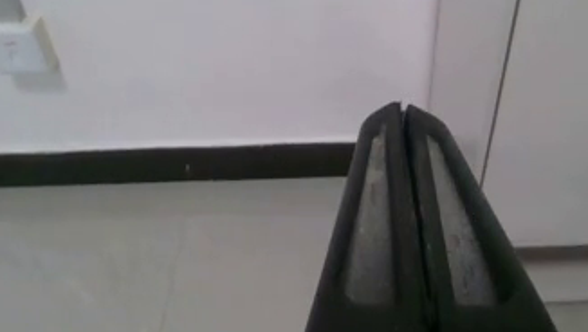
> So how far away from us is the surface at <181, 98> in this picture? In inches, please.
Somewhere near 28.2 inches.
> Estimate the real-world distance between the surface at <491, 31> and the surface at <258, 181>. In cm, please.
It's about 44.1 centimetres.
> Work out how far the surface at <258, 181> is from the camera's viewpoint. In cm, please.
About 78.3 centimetres from the camera.
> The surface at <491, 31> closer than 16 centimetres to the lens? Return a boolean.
false
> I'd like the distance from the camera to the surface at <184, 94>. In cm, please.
Roughly 71.2 centimetres from the viewpoint.
